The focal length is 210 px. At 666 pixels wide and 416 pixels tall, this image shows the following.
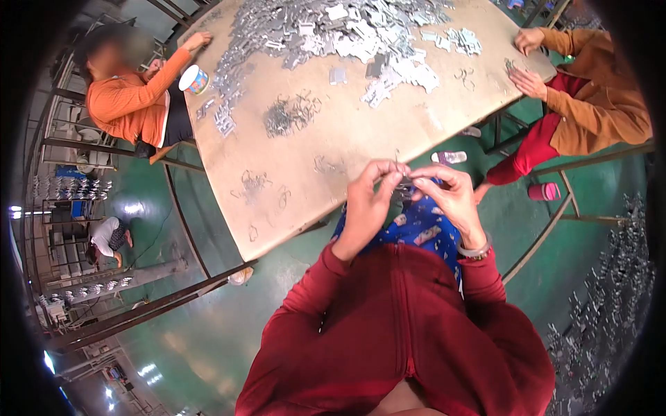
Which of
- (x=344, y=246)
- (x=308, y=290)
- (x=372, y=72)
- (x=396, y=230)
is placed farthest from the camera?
(x=396, y=230)

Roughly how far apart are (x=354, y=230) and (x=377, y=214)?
0.04 metres

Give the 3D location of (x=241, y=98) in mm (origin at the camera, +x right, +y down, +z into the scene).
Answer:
(-273, -321, 494)

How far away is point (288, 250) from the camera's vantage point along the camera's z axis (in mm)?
1287

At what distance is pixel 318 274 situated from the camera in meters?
0.33

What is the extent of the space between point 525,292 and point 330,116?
181.9cm

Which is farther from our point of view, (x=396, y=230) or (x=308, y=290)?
(x=396, y=230)

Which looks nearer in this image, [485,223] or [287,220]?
[287,220]

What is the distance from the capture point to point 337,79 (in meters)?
0.44

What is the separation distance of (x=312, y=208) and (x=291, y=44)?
477 millimetres

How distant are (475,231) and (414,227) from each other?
0.822 ft

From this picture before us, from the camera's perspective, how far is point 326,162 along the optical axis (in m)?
0.45

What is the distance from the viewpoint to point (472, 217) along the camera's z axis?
0.852 ft

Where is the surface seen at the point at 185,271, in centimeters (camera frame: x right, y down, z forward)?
(-133.6, 51.9, 146.4)

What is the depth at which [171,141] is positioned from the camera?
0.69 metres

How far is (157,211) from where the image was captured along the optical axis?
1559 millimetres

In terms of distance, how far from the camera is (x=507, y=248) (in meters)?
1.07

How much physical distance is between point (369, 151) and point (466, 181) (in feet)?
0.76

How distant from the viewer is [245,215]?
493 mm

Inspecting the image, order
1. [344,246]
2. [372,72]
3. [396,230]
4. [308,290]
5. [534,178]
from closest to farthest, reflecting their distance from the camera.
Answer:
[344,246] → [308,290] → [372,72] → [396,230] → [534,178]

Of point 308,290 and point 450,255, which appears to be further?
point 450,255

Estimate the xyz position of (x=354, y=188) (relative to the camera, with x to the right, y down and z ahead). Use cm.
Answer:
(2.1, -3.0, 27.2)

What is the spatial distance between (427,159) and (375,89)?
837mm
